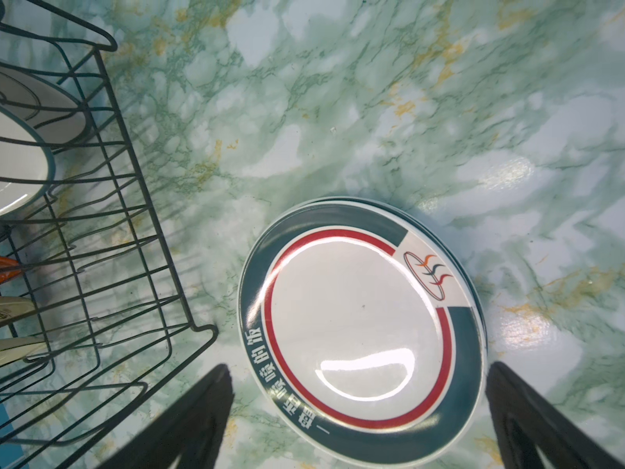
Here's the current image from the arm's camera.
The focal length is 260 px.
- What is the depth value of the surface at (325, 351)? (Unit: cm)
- approx. 21.2 cm
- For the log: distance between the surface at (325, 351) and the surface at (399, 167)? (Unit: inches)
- approx. 5.7 in
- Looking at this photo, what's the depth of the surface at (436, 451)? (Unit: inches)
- approx. 6.5 in
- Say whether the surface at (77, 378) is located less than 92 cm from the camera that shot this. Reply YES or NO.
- YES
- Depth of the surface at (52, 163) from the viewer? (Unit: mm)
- approx. 296 mm
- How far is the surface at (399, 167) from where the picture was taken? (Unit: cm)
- approx. 16.9 cm
